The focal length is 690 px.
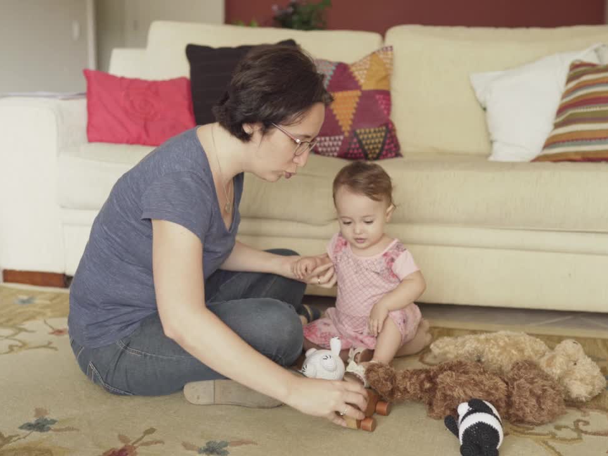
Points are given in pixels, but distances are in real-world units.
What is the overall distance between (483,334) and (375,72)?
1.32 m

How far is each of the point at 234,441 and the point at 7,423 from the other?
0.47m

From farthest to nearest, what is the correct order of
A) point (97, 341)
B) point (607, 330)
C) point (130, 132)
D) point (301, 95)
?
point (130, 132), point (607, 330), point (97, 341), point (301, 95)

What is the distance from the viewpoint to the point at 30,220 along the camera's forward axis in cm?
244

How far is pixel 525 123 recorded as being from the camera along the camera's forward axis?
257 cm

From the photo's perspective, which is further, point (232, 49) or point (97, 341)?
point (232, 49)

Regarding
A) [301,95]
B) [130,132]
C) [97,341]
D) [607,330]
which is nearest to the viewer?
[301,95]

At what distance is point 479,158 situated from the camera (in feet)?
8.50

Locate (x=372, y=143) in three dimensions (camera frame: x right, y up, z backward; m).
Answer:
(0.26, 0.32, -2.59)

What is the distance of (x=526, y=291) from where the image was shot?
216cm

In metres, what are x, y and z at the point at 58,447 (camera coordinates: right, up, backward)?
(-0.46, -0.41, -1.30)

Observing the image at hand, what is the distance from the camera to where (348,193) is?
1.69 metres

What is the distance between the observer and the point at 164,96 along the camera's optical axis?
2.65m

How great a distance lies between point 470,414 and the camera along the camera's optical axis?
1.30m

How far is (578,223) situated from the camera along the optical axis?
2.09 metres

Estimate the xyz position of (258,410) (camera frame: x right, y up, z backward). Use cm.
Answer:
(-10, -39, -147)

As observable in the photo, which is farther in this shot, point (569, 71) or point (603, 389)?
point (569, 71)

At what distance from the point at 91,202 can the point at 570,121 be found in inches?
66.2

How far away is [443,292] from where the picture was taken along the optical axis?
2.18 meters

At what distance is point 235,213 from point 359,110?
1.24 meters

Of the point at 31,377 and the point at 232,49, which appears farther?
the point at 232,49

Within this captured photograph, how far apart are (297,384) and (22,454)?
55cm

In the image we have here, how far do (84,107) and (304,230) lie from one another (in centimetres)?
103
